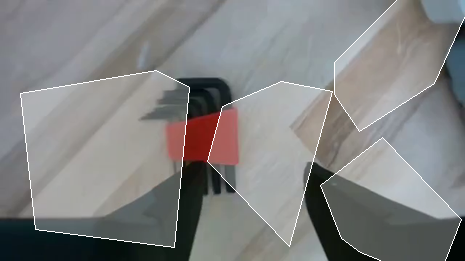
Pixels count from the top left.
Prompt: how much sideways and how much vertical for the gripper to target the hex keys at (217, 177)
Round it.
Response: Left 2 cm, down 1 cm.

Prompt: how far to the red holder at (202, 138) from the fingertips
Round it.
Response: 3 cm.

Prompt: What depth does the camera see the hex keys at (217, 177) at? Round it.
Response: 12 cm.

